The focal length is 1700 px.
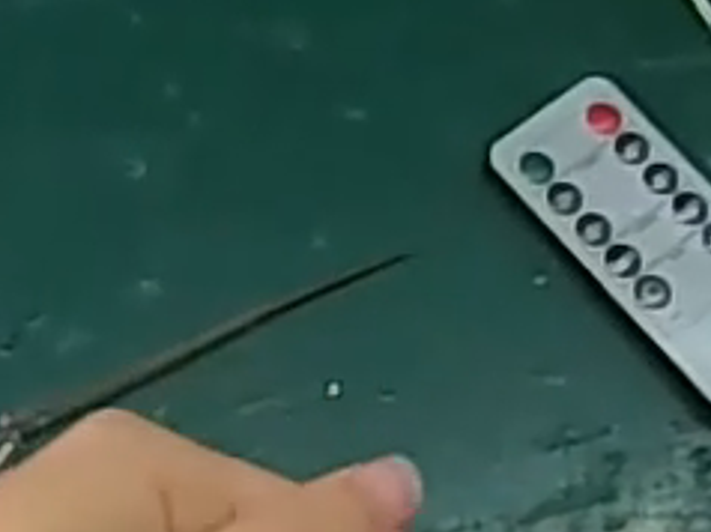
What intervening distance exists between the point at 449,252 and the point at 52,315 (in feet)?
0.305

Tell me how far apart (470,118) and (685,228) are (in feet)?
0.187

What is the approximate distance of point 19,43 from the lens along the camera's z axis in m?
0.413

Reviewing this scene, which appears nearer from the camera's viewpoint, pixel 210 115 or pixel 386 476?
pixel 386 476

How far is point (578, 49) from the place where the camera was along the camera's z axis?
1.391ft

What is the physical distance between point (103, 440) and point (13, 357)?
0.338 ft

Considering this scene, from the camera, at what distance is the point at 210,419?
377 millimetres

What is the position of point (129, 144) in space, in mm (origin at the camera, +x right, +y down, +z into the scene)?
(-54, -29, 405)

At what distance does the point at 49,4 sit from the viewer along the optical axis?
419 mm

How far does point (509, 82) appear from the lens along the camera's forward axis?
41.7 cm

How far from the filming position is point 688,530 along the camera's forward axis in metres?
0.378

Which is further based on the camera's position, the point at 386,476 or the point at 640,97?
the point at 640,97

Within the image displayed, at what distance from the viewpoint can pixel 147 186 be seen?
15.74 inches

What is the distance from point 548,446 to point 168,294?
9.2 centimetres

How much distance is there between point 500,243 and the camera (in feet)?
1.313

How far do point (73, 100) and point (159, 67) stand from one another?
0.075ft

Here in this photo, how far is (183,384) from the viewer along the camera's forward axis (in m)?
0.380

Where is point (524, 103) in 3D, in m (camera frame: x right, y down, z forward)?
(0.041, -0.039, 0.414)

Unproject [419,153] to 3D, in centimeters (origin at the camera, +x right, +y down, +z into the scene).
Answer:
(1.5, -2.7, 40.9)

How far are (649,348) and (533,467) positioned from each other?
0.039 metres
